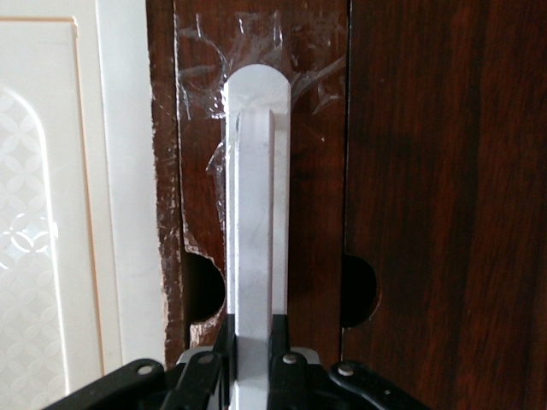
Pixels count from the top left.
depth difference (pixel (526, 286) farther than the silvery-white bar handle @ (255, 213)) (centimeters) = 4
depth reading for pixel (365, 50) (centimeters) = 15
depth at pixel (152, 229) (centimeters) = 18
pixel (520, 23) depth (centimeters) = 15
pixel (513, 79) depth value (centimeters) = 16
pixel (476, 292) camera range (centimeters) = 17
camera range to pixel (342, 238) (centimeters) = 17
